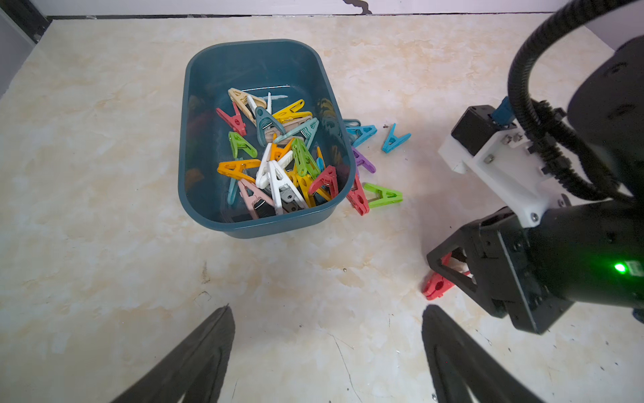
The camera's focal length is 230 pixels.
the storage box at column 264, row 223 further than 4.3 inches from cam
yes

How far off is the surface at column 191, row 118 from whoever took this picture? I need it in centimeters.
From the lens, the surface at column 191, row 118 is about 24.1 centimeters away.

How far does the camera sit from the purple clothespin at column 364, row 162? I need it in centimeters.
In camera coordinates, the purple clothespin at column 364, row 162 has a depth of 29.5 centimeters.

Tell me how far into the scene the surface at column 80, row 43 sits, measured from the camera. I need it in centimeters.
In this image, the depth of the surface at column 80, row 43 is roughly 37.2 centimeters.

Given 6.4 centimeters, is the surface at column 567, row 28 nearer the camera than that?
no

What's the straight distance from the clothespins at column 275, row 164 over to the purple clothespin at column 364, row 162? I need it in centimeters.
The clothespins at column 275, row 164 and the purple clothespin at column 364, row 162 sit about 11.8 centimeters from each other.

